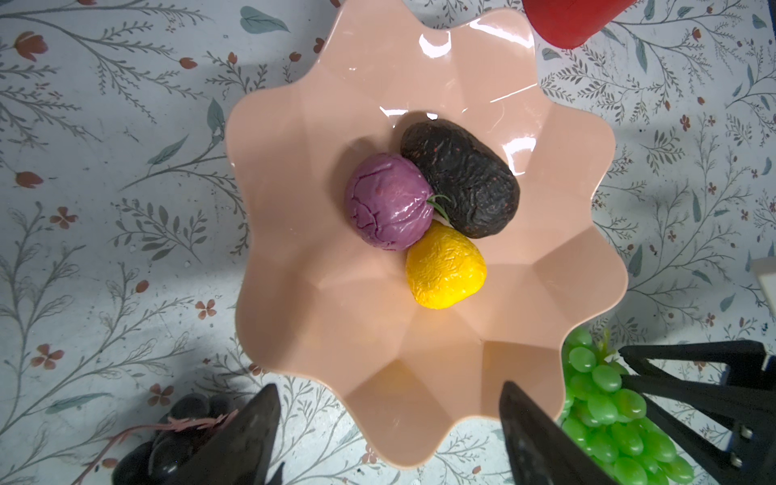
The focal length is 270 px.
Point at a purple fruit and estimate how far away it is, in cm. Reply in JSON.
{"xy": [389, 190], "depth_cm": 15.4}
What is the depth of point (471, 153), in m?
0.168
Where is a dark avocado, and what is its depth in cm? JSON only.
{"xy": [467, 174], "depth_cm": 16.8}
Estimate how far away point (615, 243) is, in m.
0.275
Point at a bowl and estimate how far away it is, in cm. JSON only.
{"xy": [416, 366], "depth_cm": 18.4}
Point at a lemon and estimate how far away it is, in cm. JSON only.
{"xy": [445, 263], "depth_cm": 16.6}
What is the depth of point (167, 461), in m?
0.129
